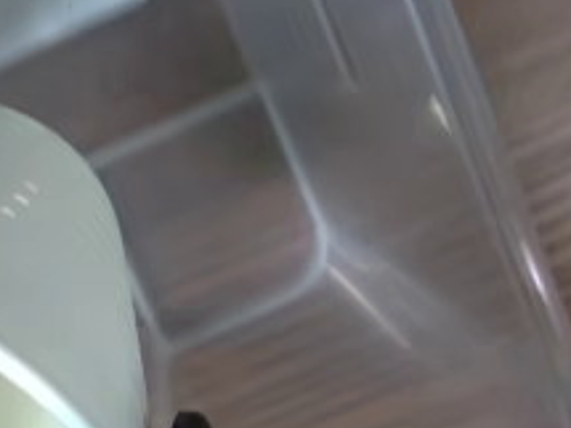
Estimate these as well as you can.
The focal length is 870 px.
The distance between the camera and the spot at (394, 150) comes out to 31 cm.
Relative to the camera, the spot at (243, 269) sits at a depth of 31 cm.
The depth at the spot at (333, 75) is 30 cm.
Looking through the camera, the spot at (219, 99) is about 29 cm away.
The distance from the camera to the spot at (439, 102) is 31 cm.
In camera coordinates, the spot at (397, 392) has a depth of 33 cm.
The segment joining the spot at (219, 99) and the spot at (243, 269) has a length of 6 cm.
In this image, the depth of the spot at (460, 216) is roughly 32 cm.
